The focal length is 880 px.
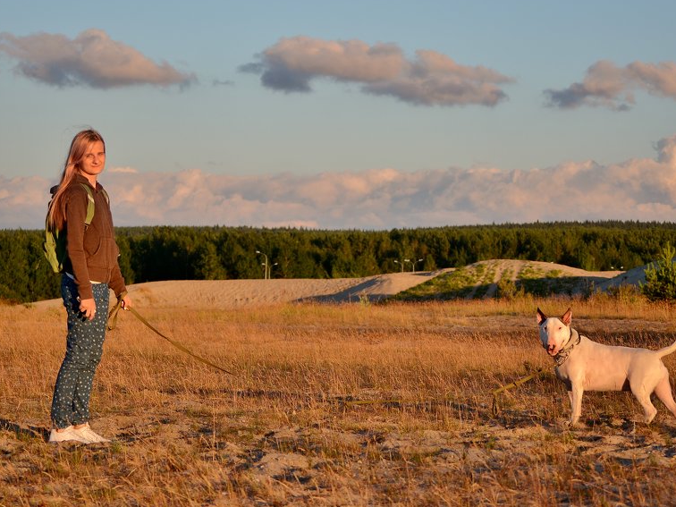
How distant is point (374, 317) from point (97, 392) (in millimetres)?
16384

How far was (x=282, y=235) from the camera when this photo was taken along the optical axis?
7927cm

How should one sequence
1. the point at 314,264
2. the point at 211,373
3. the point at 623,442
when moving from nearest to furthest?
the point at 623,442 → the point at 211,373 → the point at 314,264

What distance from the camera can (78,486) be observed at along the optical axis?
248 inches

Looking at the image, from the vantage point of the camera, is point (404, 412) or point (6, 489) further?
point (404, 412)

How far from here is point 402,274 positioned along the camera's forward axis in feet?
162

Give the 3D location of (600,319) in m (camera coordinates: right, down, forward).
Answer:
(7.64, 1.93, 25.42)

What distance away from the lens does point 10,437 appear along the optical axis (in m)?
7.94

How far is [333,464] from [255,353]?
9.44 meters

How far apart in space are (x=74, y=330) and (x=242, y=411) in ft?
8.98

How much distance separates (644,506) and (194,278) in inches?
2775

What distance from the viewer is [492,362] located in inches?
543

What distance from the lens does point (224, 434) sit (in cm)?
808

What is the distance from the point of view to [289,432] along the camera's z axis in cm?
805

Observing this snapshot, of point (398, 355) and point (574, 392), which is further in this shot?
point (398, 355)

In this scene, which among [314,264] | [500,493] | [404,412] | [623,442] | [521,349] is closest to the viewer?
[500,493]

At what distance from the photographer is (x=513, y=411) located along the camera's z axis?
29.6 feet

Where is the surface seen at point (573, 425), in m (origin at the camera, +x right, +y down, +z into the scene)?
(2.14, 1.56, 7.93)

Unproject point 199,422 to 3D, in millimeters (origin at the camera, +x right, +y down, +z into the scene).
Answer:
(-1374, 1683, 8762)

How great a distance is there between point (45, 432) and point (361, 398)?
12.2ft

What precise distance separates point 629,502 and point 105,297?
4.26 meters

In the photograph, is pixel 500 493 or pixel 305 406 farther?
pixel 305 406

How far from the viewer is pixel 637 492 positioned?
570 centimetres
